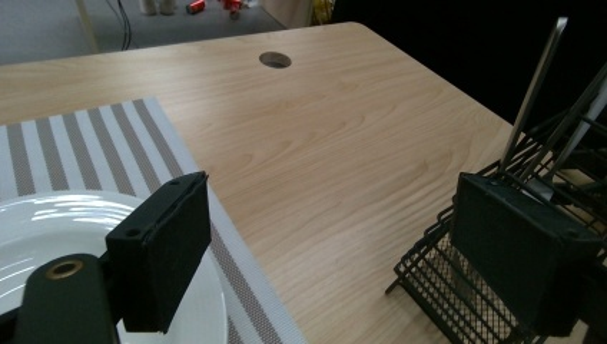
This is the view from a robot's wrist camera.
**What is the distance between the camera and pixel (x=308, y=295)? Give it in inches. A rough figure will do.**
9 inches

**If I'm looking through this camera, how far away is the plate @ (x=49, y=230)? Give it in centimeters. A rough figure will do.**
21 centimeters

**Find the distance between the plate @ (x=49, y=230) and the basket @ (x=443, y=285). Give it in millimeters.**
299 millimeters

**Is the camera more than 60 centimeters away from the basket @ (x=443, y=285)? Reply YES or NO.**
NO

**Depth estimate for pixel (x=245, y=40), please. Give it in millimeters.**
496 millimeters

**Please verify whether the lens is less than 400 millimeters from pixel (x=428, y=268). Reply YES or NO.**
YES

